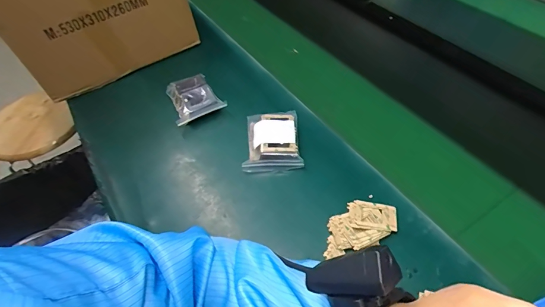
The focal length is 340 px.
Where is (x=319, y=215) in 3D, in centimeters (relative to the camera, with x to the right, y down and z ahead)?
(6.2, 8.3, 45.3)

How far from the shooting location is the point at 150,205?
506 millimetres

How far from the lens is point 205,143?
0.55 metres

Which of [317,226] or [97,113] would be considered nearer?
[317,226]

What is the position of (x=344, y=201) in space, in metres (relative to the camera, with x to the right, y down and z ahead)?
(0.098, 0.066, 0.461)

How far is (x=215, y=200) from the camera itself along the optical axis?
19.29 inches

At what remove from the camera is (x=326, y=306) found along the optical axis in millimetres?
266

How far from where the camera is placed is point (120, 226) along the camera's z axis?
1.055ft

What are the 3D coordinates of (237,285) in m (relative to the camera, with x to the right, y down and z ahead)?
(-0.031, 0.114, 0.293)

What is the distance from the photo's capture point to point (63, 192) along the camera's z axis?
32.06 inches

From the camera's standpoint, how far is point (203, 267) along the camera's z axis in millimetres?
320

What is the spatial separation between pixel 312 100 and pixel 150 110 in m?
0.40

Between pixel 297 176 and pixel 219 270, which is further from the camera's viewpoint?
pixel 297 176

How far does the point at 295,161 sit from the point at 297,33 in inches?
25.67

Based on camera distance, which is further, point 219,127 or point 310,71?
point 310,71

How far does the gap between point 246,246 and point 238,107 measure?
300 mm

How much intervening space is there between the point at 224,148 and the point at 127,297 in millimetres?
305

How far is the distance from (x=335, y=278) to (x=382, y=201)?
0.22m

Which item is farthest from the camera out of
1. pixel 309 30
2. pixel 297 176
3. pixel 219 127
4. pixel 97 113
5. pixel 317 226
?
pixel 309 30

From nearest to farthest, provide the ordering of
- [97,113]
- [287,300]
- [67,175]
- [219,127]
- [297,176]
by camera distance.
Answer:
[287,300] → [297,176] → [219,127] → [97,113] → [67,175]

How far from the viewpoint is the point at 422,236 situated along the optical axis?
0.43 m

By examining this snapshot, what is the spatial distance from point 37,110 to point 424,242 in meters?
1.19

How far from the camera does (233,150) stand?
1.736 feet
